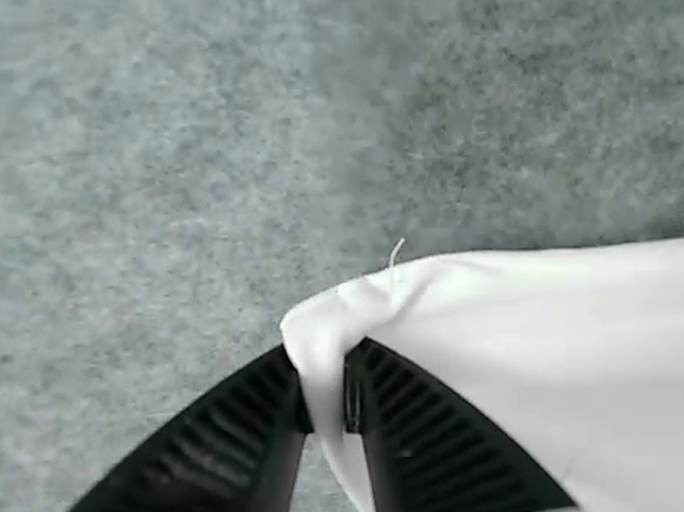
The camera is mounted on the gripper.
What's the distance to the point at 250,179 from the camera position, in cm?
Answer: Around 15.0cm.
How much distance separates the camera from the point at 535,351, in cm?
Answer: Around 14.8cm.
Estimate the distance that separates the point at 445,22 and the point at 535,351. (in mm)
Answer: Around 74mm.
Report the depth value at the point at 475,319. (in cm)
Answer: Around 14.6cm.
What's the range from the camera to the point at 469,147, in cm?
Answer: Around 14.4cm.
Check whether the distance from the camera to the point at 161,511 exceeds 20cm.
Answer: No.
